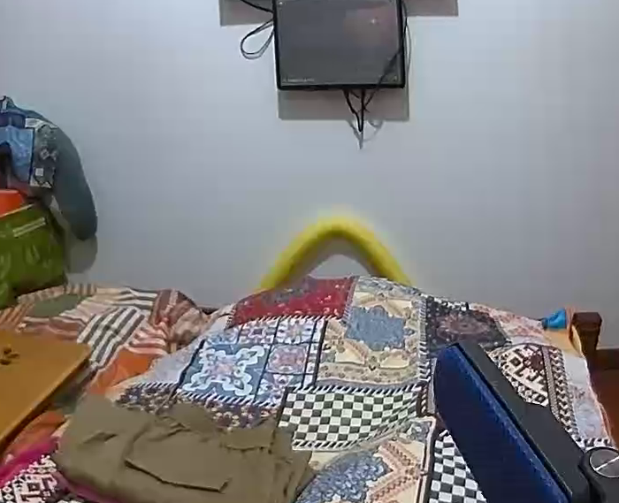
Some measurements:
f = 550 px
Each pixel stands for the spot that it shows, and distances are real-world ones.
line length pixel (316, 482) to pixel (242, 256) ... 1.308 m
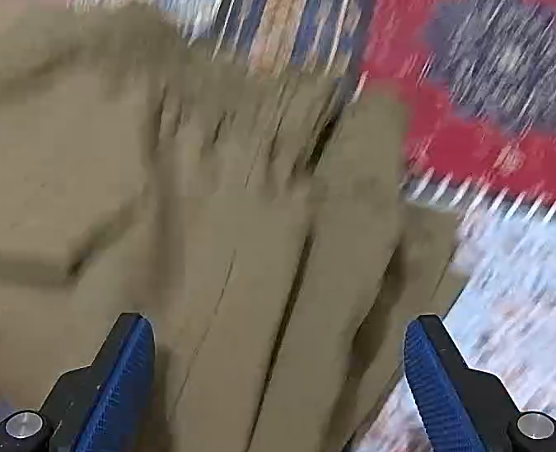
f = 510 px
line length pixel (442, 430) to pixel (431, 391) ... 0.009 m
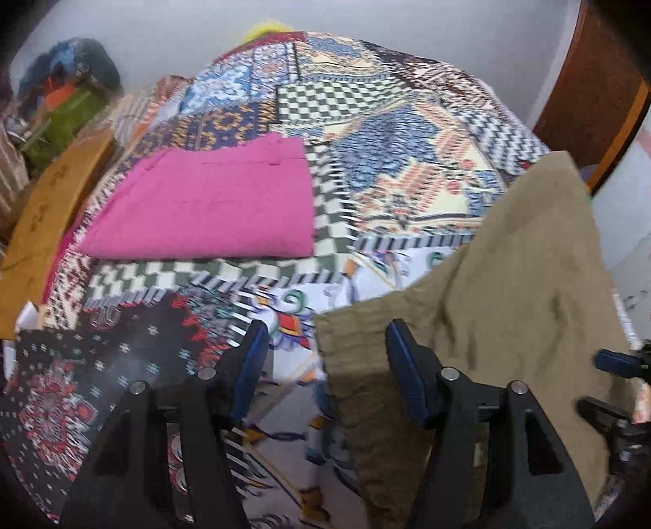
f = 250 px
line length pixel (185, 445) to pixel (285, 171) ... 0.229 m
